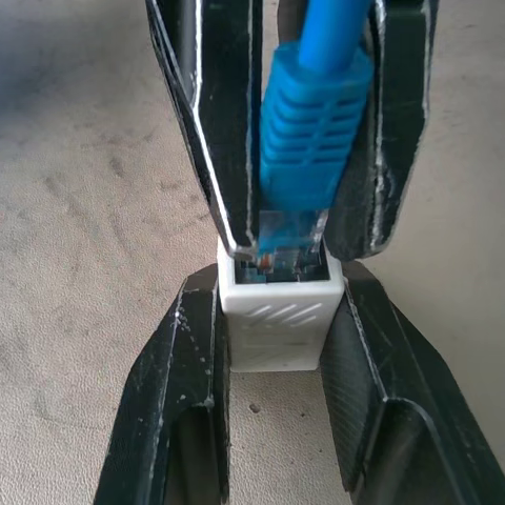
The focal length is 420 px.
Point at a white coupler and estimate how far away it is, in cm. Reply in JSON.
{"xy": [276, 317], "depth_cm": 8.4}
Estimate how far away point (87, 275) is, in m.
0.106
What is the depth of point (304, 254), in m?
0.077
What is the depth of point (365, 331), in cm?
7.3
